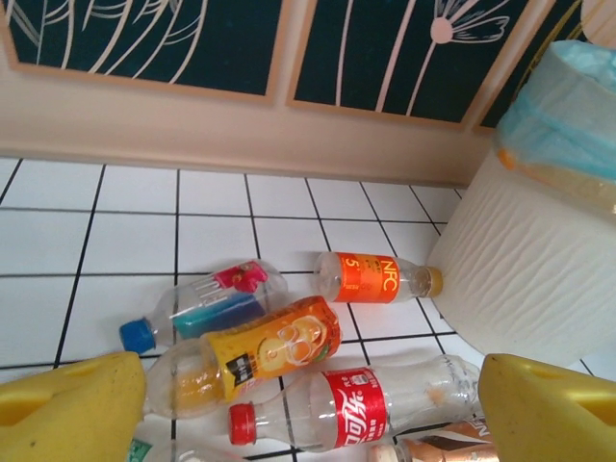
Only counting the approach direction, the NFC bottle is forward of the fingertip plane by 29 cm.
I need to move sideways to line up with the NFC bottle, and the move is 7 cm right.
